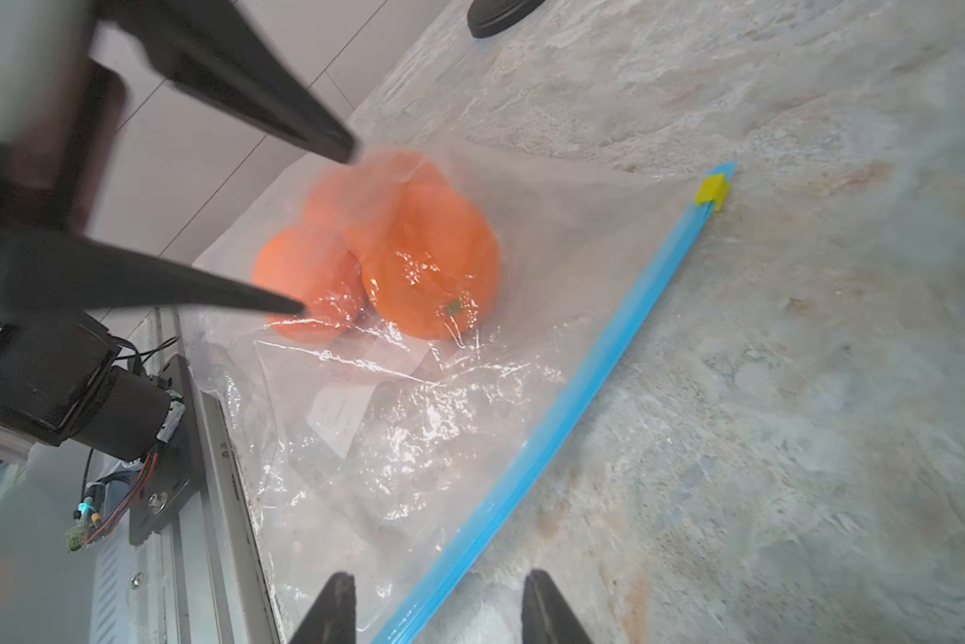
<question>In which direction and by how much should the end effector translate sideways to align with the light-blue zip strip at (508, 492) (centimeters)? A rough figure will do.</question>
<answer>Right: 3cm.</answer>
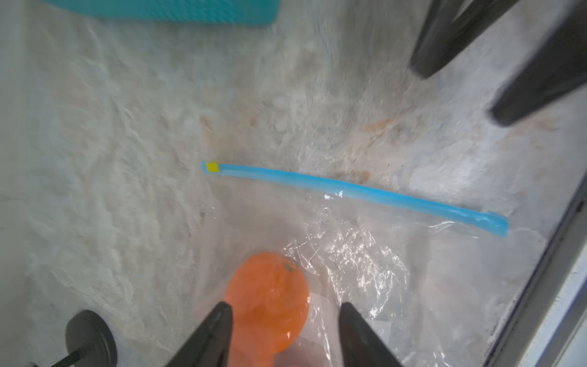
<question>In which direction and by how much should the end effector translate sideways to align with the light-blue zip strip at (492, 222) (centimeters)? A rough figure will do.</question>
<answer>Right: 16cm.</answer>
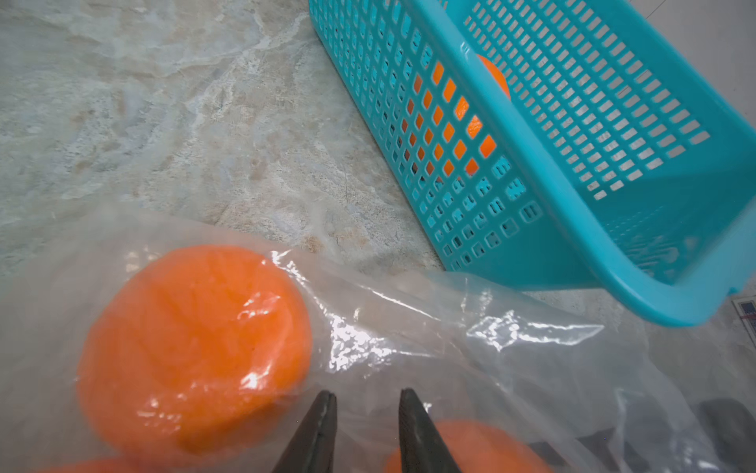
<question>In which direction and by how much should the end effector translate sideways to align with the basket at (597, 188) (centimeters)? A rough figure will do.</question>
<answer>Right: 23cm.</answer>
